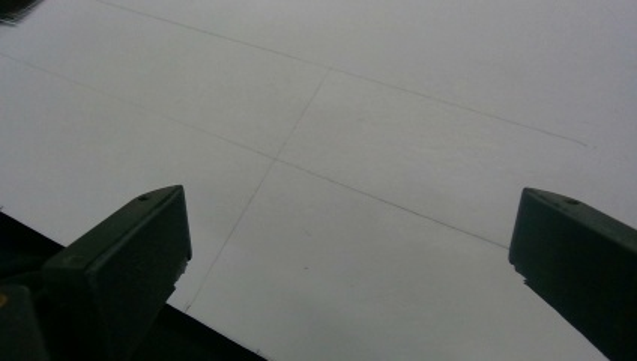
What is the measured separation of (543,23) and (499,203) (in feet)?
0.59

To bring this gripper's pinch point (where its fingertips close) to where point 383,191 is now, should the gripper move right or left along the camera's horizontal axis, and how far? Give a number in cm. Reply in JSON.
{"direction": "right", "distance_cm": 3.3}

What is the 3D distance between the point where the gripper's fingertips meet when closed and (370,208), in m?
0.10

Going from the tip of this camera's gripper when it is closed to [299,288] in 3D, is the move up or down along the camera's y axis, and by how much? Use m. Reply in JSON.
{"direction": "down", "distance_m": 0.055}

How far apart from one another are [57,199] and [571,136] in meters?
0.35

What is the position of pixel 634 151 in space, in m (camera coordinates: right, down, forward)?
(0.209, -0.019, 0.214)

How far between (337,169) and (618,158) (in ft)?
0.60

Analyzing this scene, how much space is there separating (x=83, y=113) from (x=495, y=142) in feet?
1.00

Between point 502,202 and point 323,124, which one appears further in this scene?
point 323,124

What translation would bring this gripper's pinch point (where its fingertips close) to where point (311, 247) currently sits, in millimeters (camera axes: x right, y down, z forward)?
(-12, 34, 83)

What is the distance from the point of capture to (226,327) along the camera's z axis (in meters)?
0.18

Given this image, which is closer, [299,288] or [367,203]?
[299,288]

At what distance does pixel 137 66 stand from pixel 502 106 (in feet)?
0.95

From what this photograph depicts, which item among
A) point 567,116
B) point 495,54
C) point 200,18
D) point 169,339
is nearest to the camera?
point 169,339

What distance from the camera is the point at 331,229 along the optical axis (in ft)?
0.66

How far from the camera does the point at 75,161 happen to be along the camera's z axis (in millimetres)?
232

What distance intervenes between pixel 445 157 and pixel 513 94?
8.0 cm

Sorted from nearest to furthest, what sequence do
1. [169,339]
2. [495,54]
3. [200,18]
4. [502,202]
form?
[169,339] → [502,202] → [495,54] → [200,18]

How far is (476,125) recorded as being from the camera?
22.9cm

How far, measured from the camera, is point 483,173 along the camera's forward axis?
0.21m

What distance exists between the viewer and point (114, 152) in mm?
234

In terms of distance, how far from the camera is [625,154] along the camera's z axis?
21.3 cm

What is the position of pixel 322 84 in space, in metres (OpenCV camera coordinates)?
(0.003, -0.074, 0.253)

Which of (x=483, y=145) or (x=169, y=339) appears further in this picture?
(x=483, y=145)

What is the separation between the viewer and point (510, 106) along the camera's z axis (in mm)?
236

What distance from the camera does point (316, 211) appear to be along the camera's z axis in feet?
0.68

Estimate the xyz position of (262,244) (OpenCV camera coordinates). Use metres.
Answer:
(-0.034, 0.039, 0.198)
